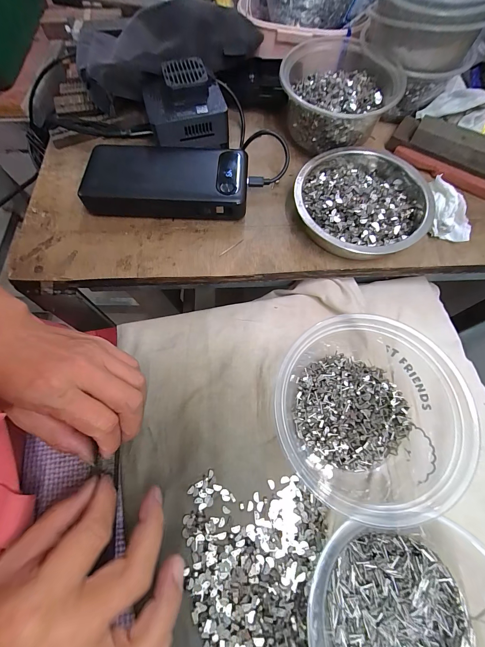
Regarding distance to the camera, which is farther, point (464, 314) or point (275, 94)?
point (464, 314)

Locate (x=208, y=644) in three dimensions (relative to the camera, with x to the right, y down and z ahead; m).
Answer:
(-0.022, 0.207, 0.184)

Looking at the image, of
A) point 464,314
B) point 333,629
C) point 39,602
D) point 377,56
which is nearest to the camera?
point 39,602

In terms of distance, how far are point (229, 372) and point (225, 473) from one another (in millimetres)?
79

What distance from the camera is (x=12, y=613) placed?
0.13 metres

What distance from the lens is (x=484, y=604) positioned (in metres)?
0.20

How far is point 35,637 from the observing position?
13.3 cm

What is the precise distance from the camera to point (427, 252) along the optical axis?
0.27 meters

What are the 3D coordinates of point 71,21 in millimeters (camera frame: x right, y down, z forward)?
(-220, -389, 368)

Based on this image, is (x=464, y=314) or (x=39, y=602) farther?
(x=464, y=314)

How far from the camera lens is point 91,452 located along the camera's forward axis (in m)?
0.21

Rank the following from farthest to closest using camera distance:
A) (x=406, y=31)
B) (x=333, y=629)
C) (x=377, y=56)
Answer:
1. (x=377, y=56)
2. (x=406, y=31)
3. (x=333, y=629)

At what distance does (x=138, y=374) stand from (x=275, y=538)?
15.4cm

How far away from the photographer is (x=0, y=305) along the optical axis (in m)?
0.21

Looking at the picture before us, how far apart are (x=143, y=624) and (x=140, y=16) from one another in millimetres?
476

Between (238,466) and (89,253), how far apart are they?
23.1cm

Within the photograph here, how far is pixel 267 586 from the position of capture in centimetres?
18.8

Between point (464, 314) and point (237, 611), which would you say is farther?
point (464, 314)

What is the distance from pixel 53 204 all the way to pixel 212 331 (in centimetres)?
20.9

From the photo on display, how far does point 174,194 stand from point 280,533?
0.952ft

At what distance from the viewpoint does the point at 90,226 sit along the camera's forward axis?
0.919ft

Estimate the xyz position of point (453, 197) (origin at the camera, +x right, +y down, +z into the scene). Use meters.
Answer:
(0.193, -0.115, 0.260)

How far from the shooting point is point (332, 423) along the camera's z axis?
0.762 ft
